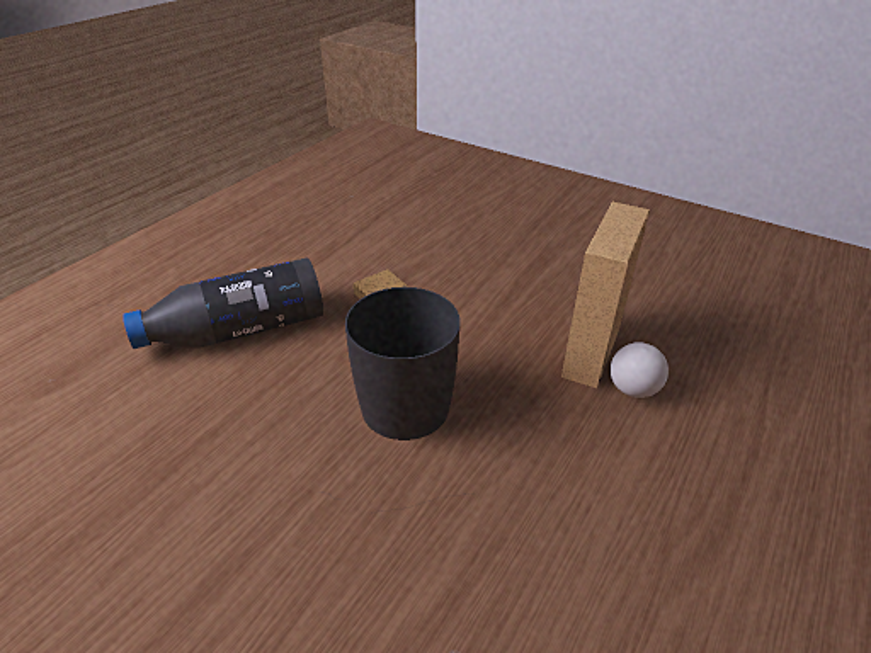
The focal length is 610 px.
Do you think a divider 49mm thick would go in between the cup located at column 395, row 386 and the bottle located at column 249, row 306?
Yes

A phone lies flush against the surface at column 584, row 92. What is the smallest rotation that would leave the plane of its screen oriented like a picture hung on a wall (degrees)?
0°

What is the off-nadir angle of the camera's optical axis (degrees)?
51°

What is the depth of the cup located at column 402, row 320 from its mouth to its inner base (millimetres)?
81mm

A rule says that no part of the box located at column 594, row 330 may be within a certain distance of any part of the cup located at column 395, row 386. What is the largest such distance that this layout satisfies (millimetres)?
90mm

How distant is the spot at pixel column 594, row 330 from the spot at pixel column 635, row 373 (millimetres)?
44mm

